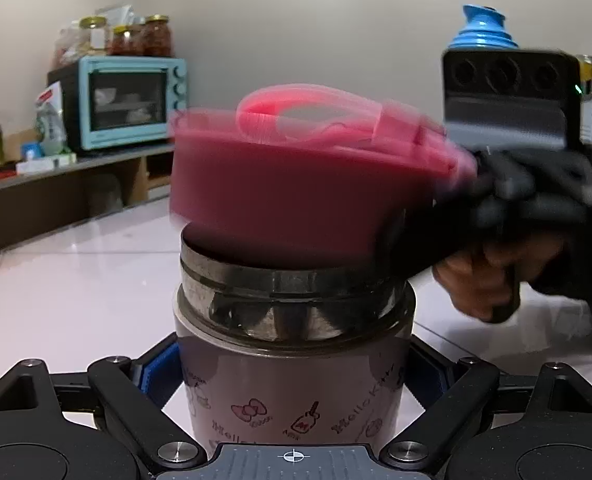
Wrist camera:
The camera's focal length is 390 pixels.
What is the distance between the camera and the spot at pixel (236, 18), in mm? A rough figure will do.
Around 1160 mm.
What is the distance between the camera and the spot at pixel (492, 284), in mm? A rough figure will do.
Around 213 mm.
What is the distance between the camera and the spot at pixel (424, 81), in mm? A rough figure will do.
Around 987 mm.
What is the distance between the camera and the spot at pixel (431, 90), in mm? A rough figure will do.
Around 985 mm.
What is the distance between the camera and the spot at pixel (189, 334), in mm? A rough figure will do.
Around 102 mm.
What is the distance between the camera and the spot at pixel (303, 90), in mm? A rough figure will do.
Around 1150 mm.
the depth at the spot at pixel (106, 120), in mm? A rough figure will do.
That's 1088 mm.
